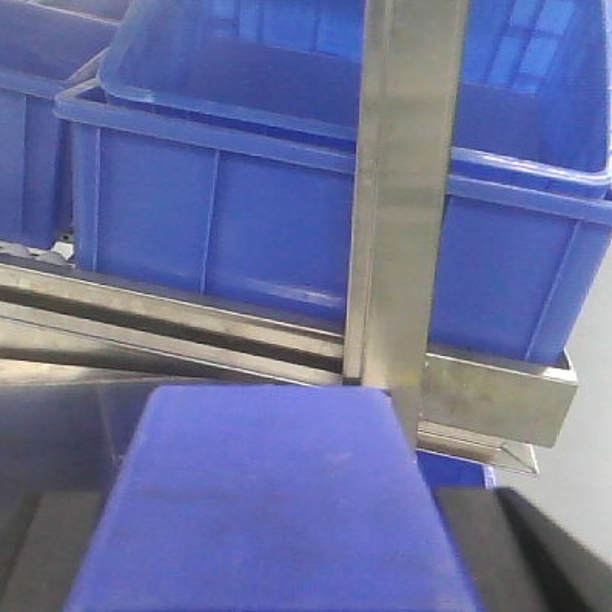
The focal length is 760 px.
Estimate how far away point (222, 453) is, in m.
0.102
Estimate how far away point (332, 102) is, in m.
0.843
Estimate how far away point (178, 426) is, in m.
0.109
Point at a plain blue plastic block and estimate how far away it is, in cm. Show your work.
Position in the image: (273, 578)
Opposite edges: (87, 558), (457, 558)
Size in the image = 457 - 87 = 370 px
Real size ≈ 3.9 cm
Distance from the camera = focal length × real size / size in the image = 760 × 3.9 / 370 = 8.0 cm
